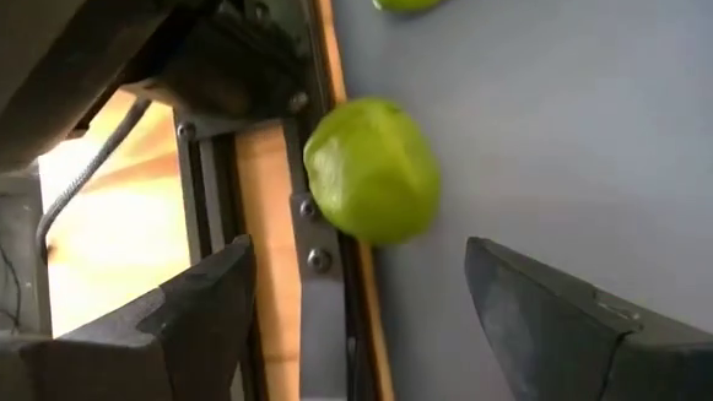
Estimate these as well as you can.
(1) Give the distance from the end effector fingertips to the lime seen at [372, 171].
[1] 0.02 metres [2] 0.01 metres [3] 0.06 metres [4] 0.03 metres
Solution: [4]
